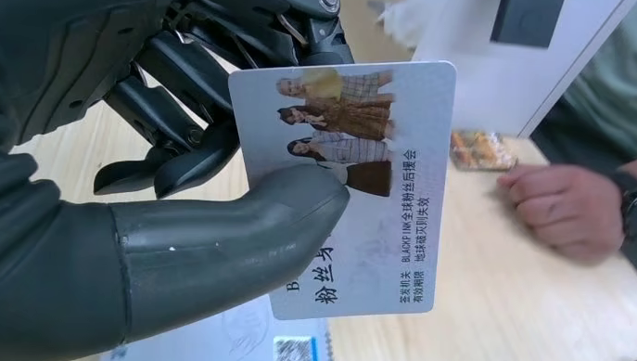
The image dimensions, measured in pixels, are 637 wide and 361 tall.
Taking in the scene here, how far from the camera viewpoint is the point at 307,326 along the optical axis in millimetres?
243

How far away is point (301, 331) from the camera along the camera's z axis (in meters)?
0.239

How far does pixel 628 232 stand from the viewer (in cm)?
39.8

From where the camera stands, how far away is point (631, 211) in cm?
39.1

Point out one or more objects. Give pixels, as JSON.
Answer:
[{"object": "ID card", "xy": [363, 187]}]
